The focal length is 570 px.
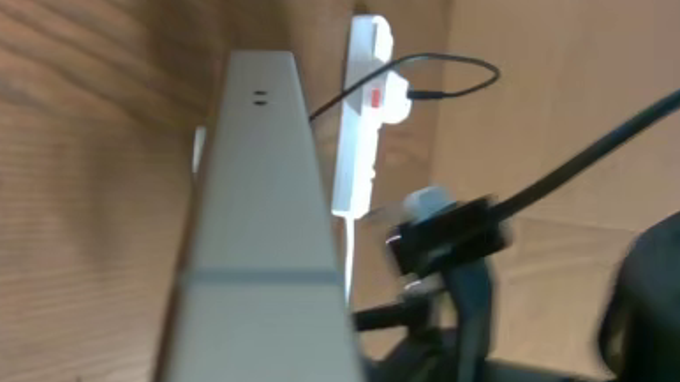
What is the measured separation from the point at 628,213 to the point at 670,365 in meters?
0.83

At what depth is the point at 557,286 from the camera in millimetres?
946

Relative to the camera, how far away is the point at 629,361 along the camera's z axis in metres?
0.17

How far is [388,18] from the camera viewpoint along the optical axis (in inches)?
28.34

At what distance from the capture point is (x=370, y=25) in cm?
61.4

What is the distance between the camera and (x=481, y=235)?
23.5cm

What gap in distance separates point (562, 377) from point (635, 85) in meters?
0.81

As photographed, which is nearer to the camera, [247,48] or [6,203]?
[6,203]

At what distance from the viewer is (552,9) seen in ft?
3.21

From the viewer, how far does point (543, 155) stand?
96.7 centimetres

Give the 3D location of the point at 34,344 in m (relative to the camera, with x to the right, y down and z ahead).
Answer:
(-0.152, 0.076, 0.263)

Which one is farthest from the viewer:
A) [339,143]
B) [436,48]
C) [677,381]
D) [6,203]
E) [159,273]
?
[436,48]

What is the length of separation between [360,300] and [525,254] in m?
0.35

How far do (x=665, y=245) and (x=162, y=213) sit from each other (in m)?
0.27

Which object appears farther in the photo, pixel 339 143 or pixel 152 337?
pixel 339 143

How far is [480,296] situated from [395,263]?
4.0 centimetres

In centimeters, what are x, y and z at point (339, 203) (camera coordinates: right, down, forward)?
(-0.3, 1.4, 61.8)

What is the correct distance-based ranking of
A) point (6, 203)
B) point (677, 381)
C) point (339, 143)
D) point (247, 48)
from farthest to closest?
point (339, 143) > point (247, 48) > point (6, 203) > point (677, 381)

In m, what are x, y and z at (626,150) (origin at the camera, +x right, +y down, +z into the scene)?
(0.425, -0.058, 0.927)

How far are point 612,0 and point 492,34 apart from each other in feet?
0.57

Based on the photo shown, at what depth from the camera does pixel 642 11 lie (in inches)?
36.71

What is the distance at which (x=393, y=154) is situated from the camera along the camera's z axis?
2.686 feet
